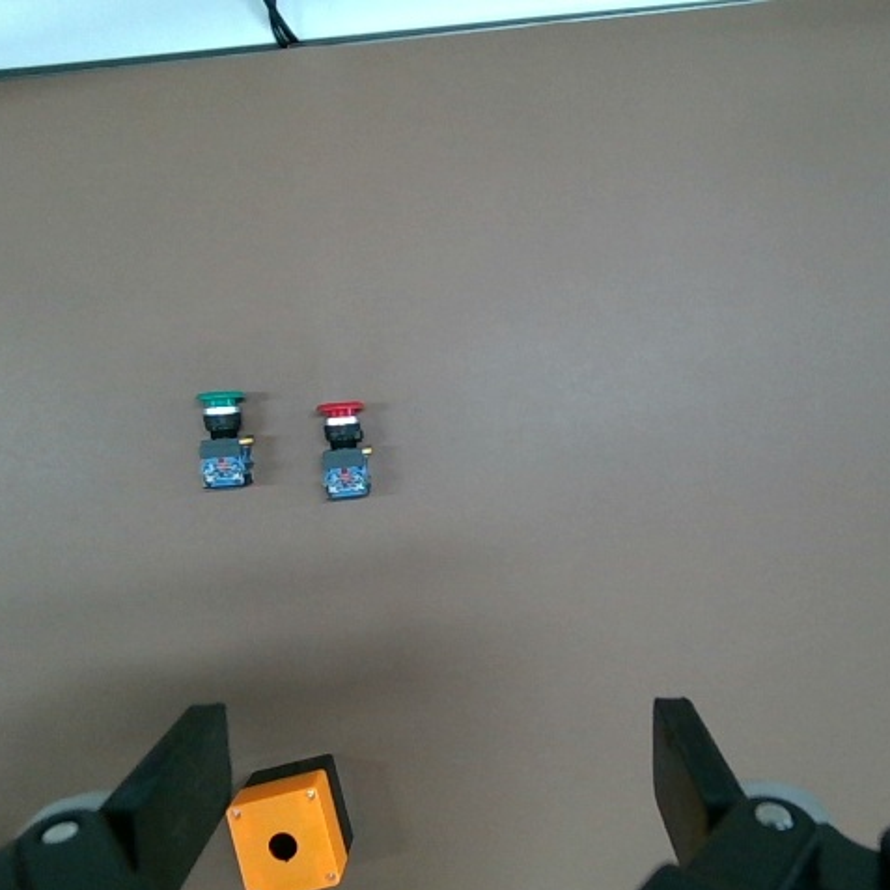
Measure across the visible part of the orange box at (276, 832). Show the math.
Actual size ~ 8.5 cm
Opposite edges: (234, 843), (345, 816)
Size in pixels = sqrt((345 - 234)**2 + (843 - 816)**2) = 114 px
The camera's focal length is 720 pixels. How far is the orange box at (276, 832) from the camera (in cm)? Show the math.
Depth = focal length * actual size / size in pixels = 720 * 8.5 / 114 = 53.7 cm
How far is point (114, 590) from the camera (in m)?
0.61
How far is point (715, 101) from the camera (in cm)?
61.4
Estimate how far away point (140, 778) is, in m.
0.12
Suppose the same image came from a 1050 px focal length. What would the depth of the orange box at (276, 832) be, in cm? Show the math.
Depth = focal length * actual size / size in pixels = 1050 * 8.5 / 114 = 78.3 cm
